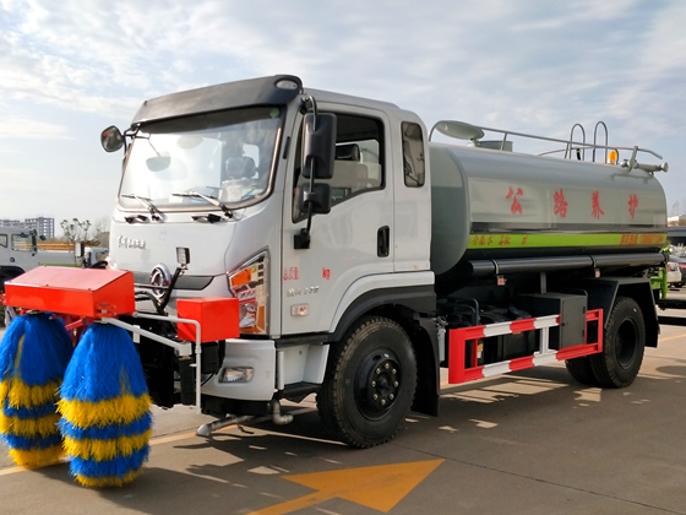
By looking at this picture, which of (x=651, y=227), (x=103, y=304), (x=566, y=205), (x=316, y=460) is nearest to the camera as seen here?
(x=103, y=304)

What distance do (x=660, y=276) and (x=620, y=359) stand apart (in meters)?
1.79

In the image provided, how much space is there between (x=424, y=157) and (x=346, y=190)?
1.00 metres

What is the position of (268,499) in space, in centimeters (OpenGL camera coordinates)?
(-50, -164, -509)

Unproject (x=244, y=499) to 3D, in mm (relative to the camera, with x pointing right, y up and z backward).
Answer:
(-666, -1634, -5081)

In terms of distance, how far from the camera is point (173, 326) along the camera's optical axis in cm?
547

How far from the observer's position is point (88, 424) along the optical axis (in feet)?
15.9

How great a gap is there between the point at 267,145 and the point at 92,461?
251cm

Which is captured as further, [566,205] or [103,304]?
[566,205]

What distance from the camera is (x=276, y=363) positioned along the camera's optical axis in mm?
5481

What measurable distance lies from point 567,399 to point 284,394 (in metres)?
4.25

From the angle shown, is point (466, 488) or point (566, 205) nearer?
point (466, 488)

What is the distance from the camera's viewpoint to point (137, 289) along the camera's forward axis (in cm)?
584

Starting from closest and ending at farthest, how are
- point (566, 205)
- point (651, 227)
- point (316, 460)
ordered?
point (316, 460)
point (566, 205)
point (651, 227)

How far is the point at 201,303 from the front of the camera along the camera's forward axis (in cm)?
504

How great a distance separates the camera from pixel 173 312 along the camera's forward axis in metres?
5.77

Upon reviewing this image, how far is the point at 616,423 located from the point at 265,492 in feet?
12.7

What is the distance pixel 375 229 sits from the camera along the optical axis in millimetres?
6213

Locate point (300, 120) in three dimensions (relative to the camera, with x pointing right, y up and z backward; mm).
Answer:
(-311, 1005, -5612)

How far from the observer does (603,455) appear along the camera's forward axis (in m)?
6.25

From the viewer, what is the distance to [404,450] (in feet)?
20.6

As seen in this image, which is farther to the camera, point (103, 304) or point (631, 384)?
point (631, 384)

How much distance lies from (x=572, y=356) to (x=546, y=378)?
4.81ft
